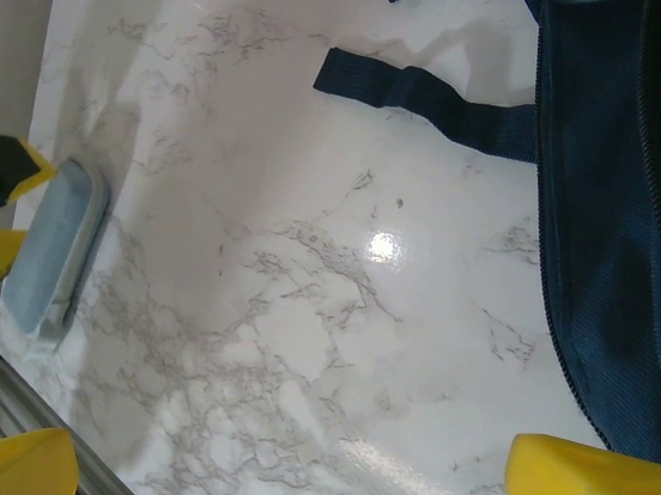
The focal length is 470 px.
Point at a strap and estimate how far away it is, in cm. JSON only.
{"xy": [420, 91], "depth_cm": 22.8}
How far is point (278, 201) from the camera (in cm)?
29.6
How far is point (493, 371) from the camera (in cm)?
20.9
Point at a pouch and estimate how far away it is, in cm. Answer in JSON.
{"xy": [49, 254], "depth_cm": 42.8}
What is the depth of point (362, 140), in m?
0.260
